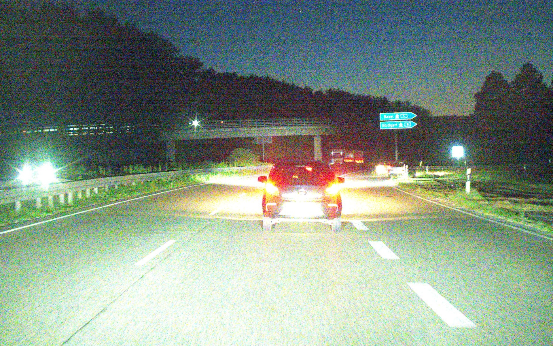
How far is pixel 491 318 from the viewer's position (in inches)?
376

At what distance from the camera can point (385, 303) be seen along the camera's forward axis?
34.4 feet

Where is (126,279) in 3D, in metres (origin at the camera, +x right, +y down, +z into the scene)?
(-1.84, 1.35, 12.22)

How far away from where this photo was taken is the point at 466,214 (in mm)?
26895

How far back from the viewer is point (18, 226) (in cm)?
2087

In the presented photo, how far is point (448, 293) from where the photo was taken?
11.2 m

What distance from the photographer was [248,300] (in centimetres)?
1068

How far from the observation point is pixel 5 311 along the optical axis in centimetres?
959

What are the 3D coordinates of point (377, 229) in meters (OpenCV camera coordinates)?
(2.20, 1.29, 21.20)

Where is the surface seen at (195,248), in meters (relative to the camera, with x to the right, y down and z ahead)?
(-1.32, 1.31, 16.54)

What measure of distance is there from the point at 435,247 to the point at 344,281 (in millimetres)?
5054

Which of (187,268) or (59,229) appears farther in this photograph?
(59,229)

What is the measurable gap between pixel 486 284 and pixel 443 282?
53cm

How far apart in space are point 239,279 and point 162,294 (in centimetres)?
162

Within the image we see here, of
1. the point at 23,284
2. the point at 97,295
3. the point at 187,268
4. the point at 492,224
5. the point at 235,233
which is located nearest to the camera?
the point at 97,295

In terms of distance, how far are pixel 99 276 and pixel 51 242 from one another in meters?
4.81

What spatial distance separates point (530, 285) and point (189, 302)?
434 centimetres

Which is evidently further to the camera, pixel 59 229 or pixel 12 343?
pixel 59 229

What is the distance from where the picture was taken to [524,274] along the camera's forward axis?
13247 mm

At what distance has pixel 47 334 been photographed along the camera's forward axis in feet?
27.7

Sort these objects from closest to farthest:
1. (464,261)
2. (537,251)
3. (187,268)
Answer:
(187,268) → (464,261) → (537,251)

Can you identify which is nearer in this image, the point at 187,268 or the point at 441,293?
the point at 441,293

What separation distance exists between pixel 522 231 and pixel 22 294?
12.6 metres
